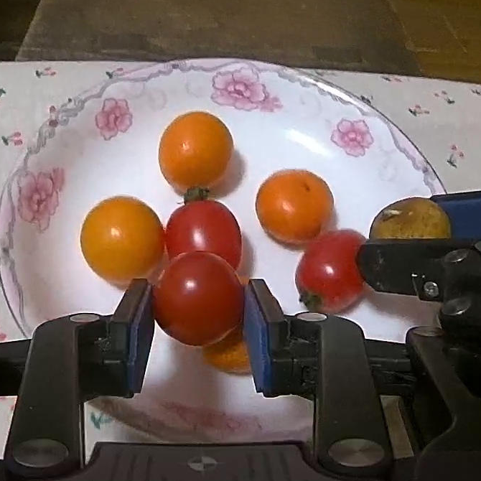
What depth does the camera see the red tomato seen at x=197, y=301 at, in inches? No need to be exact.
about 6 inches
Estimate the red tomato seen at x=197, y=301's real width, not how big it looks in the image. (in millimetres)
about 26 millimetres
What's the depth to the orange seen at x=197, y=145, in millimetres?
about 227 millimetres
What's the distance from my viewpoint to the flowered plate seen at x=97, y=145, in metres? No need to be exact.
about 0.24 metres
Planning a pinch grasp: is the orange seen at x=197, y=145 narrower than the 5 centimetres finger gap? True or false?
true
